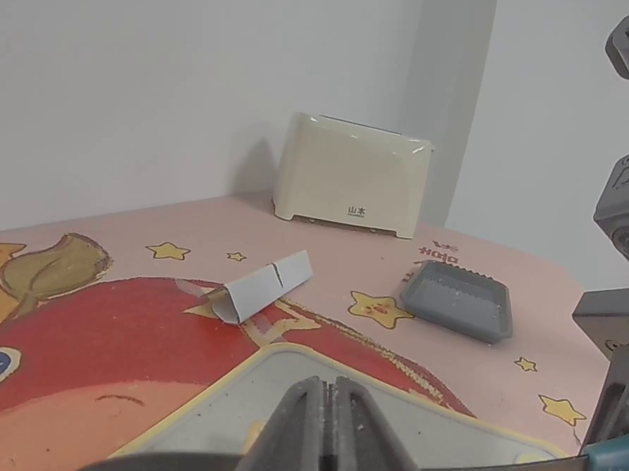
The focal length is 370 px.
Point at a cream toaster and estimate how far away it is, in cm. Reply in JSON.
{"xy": [352, 173], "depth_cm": 53.6}
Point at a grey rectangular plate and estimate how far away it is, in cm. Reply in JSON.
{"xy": [457, 298], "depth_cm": 36.7}
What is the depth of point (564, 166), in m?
1.170
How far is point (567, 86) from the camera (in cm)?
113.3
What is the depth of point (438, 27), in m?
1.399
